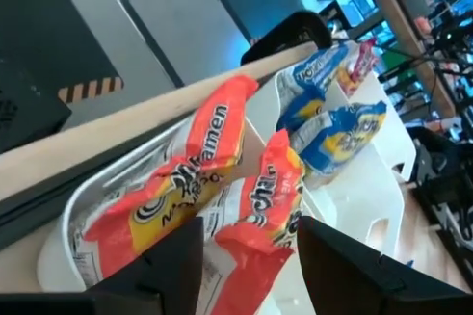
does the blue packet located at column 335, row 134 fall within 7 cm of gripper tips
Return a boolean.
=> False
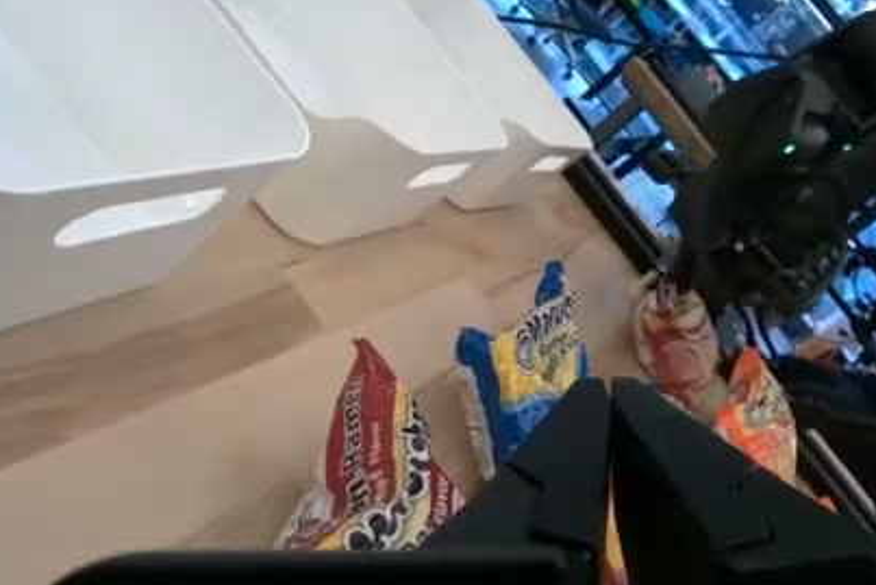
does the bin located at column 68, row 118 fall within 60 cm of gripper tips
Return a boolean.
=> True
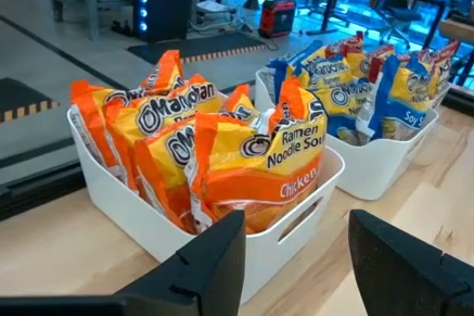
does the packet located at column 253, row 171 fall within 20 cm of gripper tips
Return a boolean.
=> True
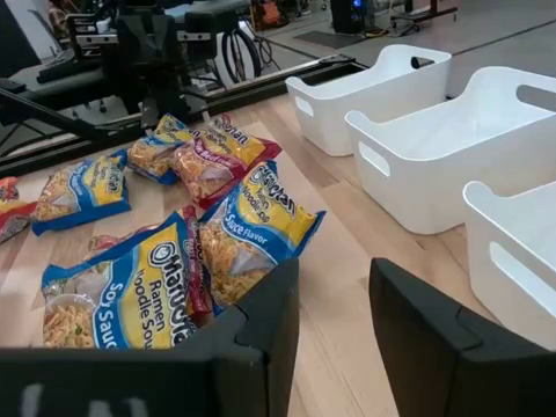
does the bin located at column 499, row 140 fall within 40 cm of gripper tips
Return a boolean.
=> True
